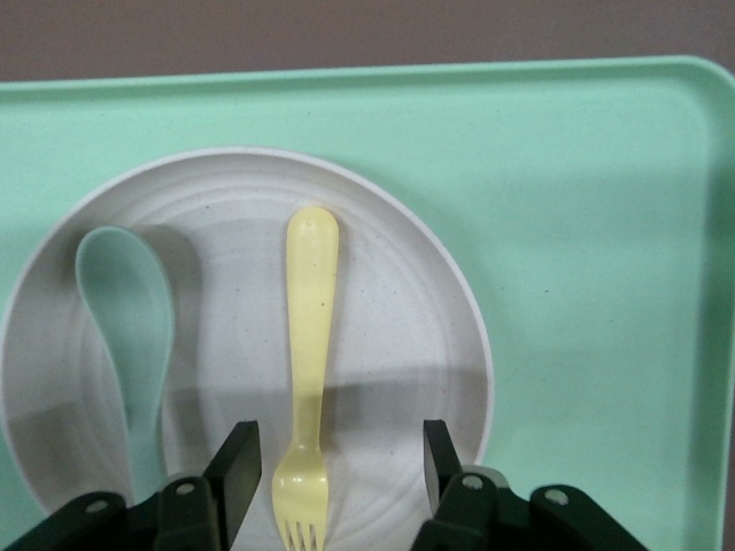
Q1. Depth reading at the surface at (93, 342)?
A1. 19.4 cm

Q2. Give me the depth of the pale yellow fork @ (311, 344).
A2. 18.5 cm

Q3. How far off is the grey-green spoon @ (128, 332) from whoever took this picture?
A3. 19.0 cm

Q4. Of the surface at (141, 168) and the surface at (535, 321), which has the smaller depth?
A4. The surface at (141, 168)

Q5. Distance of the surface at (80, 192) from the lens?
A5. 19.4 cm

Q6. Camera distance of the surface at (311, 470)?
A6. 19.0 cm

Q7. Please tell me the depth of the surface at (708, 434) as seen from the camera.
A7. 21.1 cm

